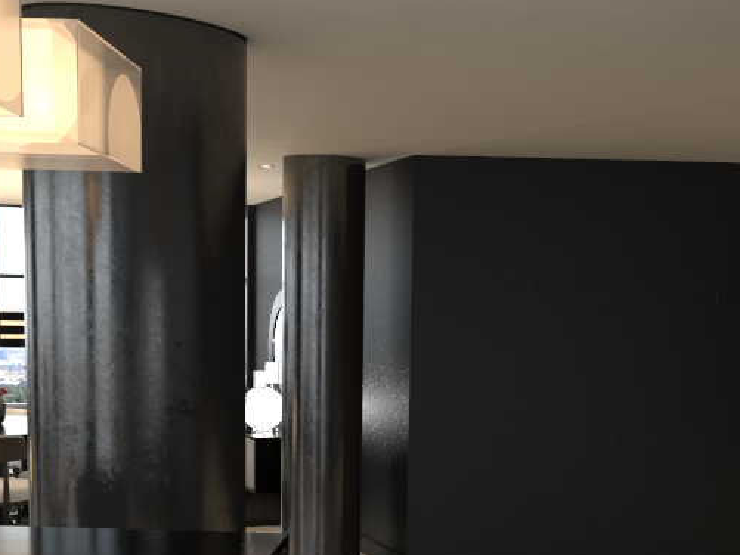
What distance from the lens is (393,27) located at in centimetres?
494

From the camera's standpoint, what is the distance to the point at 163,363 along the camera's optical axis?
483 centimetres

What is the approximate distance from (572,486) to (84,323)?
4514 mm

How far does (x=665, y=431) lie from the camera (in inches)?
330

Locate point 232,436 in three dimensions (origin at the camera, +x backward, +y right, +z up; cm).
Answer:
(-508, -53, -62)

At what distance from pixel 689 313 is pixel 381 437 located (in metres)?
2.25

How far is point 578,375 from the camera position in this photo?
8439mm

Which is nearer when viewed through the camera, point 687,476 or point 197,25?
point 197,25

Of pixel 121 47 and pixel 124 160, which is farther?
pixel 121 47

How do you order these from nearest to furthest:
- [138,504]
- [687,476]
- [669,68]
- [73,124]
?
[73,124]
[138,504]
[669,68]
[687,476]

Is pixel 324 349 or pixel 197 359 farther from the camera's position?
pixel 324 349

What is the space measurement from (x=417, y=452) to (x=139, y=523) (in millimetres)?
3917

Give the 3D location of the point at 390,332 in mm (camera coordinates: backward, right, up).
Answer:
(-8897, 141, -376)

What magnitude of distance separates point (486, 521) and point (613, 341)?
1.44 meters

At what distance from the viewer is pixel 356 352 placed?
8813mm

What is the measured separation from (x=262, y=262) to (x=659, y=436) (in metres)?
5.07

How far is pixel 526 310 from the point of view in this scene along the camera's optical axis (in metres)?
8.48

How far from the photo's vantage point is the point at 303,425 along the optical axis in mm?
8691

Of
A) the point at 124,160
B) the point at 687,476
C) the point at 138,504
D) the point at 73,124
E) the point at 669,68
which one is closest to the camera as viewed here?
the point at 73,124

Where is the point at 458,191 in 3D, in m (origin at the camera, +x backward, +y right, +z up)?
(-8.53, 0.57, 0.54)

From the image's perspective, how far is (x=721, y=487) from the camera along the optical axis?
8.35m

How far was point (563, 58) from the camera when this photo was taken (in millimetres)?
5377

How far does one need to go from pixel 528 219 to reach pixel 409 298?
0.91m
